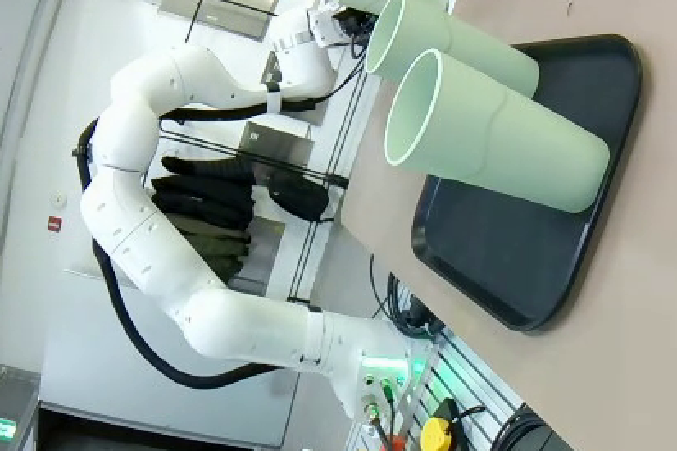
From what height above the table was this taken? The camera is at 0.291 m.
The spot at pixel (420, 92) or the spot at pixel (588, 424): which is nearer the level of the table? It's the spot at pixel (588, 424).
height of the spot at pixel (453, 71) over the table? It's 0.152 m up.
